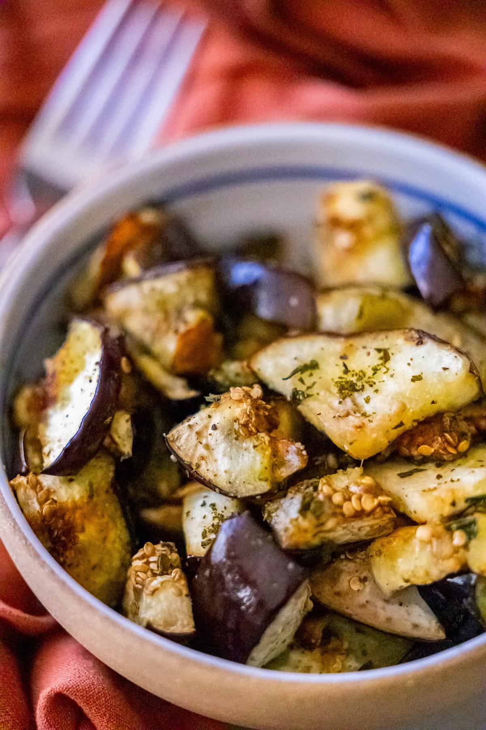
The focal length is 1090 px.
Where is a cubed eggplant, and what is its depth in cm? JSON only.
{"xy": [79, 397], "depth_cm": 22.6}
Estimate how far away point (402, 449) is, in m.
0.217
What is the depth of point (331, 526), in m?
0.201
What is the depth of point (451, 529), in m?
0.202
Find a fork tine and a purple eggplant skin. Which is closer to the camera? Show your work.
Fork tine: pixel (135, 83), depth ≈ 32.4 cm
Purple eggplant skin: pixel (241, 586), depth ≈ 20.0 cm
Comparison: 20.0 < 32.4
Answer: purple eggplant skin
